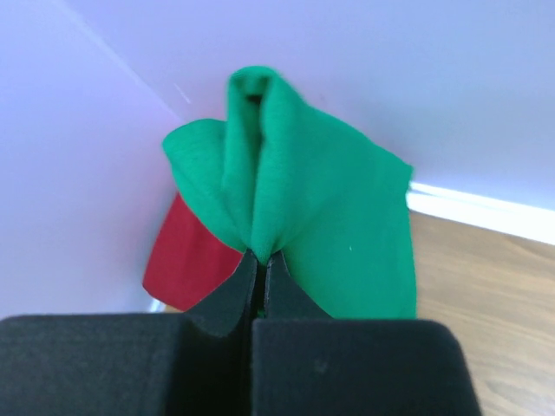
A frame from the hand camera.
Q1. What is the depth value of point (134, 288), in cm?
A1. 44.5 cm

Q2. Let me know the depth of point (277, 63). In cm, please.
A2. 28.1 cm

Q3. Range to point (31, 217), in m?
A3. 0.313 m

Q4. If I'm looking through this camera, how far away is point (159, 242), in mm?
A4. 427 mm

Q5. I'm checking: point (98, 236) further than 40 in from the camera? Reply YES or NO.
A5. NO

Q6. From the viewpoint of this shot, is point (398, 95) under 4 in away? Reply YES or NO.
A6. NO

